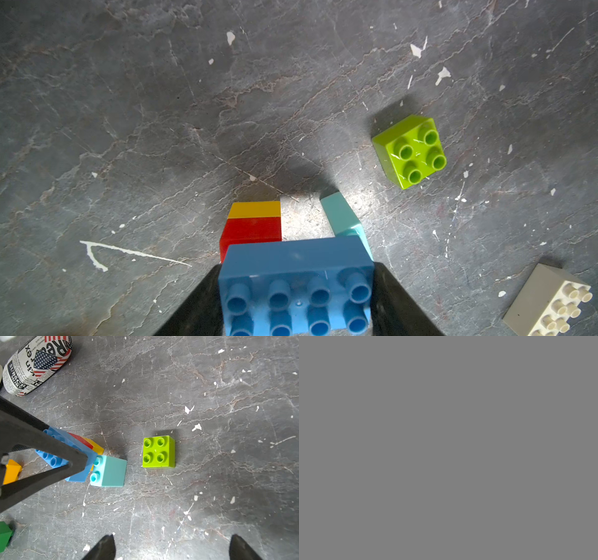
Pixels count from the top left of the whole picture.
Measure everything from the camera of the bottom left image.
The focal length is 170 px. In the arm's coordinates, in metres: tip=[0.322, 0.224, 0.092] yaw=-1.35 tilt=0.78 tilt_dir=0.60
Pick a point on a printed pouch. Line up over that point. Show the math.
Printed pouch: at (36, 360)
Where the gripper would land: (202, 521)
Error right in the picture: about -0.259 m
Error up in the picture: about 0.223 m
Picture right, in the arm's axes = (cos(yaw), sin(yaw)) = (cos(-1.35), sin(-1.35)) = (0.219, -0.976)
Picture up, in the arm's axes = (-sin(yaw), cos(yaw)) = (0.976, 0.219)
Move = error right * picture right + error up * picture up = -0.259 * (0.219, -0.976) + 0.223 * (0.976, 0.219) = (0.161, 0.302) m
Goal = tip + move = (0.322, 0.224) + (0.161, 0.302) = (0.483, 0.526) m
Distance to move = sqrt(0.161^2 + 0.302^2) = 0.342 m
Lined up before moving (within 0.02 m)? 0.342 >= 0.02, so no
